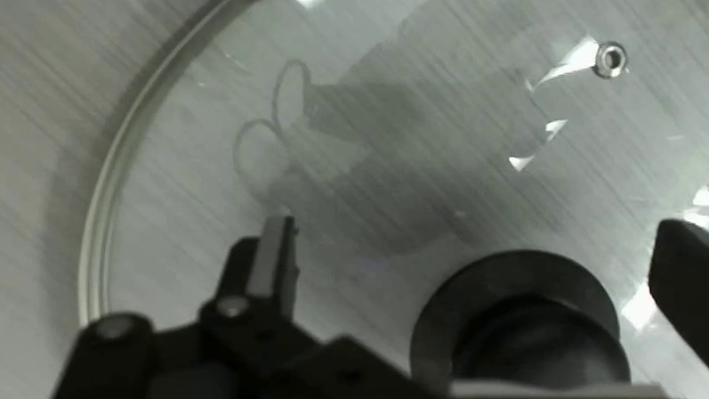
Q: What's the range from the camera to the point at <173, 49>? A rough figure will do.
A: Approx. 190 millimetres.
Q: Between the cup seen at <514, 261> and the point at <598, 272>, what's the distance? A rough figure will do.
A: Not in view.
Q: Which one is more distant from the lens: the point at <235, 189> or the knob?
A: The point at <235, 189>.
